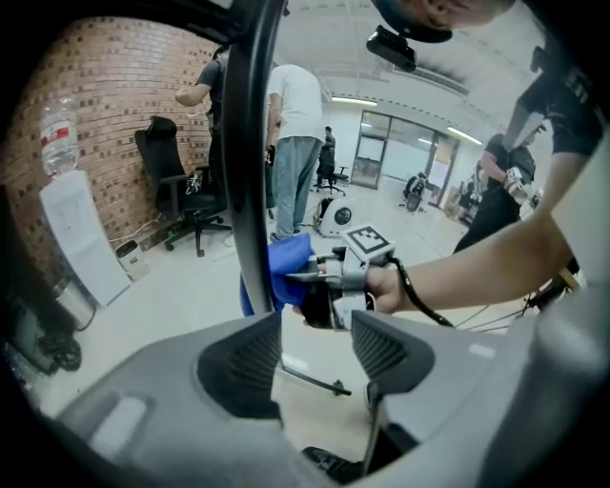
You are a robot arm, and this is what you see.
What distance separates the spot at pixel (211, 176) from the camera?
108.3 centimeters
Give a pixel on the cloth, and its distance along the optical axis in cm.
(291, 268), 17.8 centimeters
